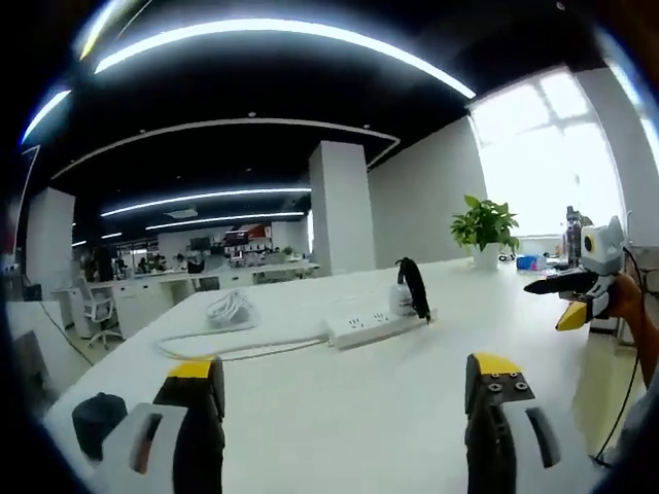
Q1. I'd like the distance from the camera to the spot at pixel (367, 416).
A1. The camera is 15.2 centimetres from the spot at pixel (367, 416).

Q2. Judge whether the spot at pixel (303, 219) lies more than 1000 centimetres away from the camera. Return a boolean.
A2. False

Q3. What depth would a depth sensor at the camera report for the spot at pixel (493, 362)?
A3. Around 8.0 centimetres.

Q4. Along the viewing direction, how far away is the spot at pixel (455, 92)?
A4. Approximately 181.0 centimetres.

